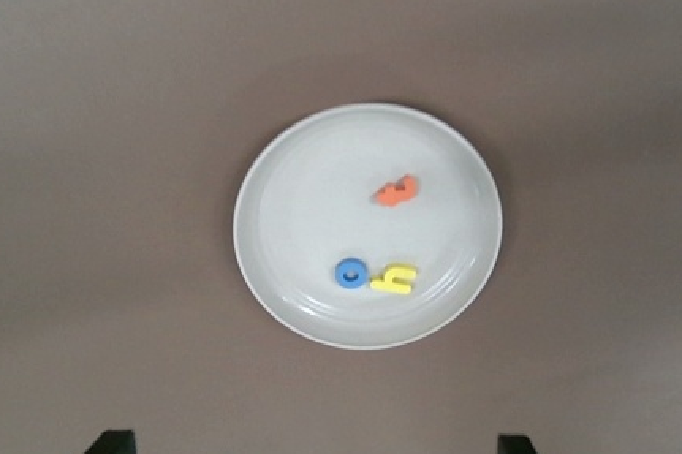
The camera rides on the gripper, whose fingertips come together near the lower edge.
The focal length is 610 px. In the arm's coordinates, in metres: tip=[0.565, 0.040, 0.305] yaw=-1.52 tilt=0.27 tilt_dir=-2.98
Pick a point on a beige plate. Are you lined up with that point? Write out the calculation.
Beige plate: at (303, 198)
Spot straight below the gripper: (329, 150)
Gap right in the image ≈ -0.022 m
Gap up in the image ≈ -0.037 m
Image right, in the arm's axes = (cos(yaw), sin(yaw)) = (cos(-1.52), sin(-1.52)) = (0.051, -0.999)
Image up, in the arm's axes = (-sin(yaw), cos(yaw)) = (0.999, 0.051)
Move = gap right · image right + gap up · image up = -0.022 · (0.051, -0.999) + (-0.037) · (0.999, 0.051) = (-0.038, 0.020) m
Target = tip + move = (0.565, 0.040) + (-0.038, 0.020) = (0.527, 0.060) m
Length of the move = √((-0.038)² + 0.020²) = 0.043 m
Lined up (within 0.02 m)? 0.043 ≥ 0.02, so no
